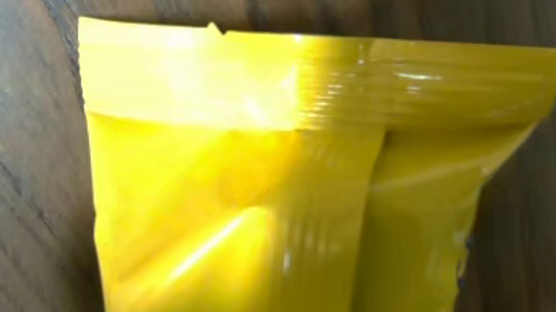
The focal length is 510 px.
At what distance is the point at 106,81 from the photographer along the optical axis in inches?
3.03

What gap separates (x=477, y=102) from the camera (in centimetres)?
6.1

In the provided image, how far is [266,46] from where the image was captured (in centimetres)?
6.6

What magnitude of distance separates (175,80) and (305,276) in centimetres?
3.2

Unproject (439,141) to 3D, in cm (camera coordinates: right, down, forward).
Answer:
(2.0, -0.2, 6.3)

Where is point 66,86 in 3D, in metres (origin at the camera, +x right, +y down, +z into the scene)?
(-0.032, -0.010, 0.080)

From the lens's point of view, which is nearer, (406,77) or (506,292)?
(406,77)

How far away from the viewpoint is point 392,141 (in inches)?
2.49

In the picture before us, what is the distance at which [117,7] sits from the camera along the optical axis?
0.08 m

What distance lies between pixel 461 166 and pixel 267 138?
0.081 feet

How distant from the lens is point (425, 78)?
0.202ft

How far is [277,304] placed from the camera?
0.203ft

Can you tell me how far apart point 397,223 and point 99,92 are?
0.05 m

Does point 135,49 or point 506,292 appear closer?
point 135,49

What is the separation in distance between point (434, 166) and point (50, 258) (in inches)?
2.55

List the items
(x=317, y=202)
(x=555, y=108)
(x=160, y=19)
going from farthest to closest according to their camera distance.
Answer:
(x=555, y=108) > (x=160, y=19) > (x=317, y=202)

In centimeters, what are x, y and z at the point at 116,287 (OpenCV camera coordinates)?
(-2.0, 1.7, 6.5)

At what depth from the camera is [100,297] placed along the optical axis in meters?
0.09

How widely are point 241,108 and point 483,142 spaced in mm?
31

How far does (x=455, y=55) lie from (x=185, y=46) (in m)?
0.04

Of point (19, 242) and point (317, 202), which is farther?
point (19, 242)

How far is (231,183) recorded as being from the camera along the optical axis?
0.211 ft

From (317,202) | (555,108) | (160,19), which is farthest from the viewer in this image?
(555,108)
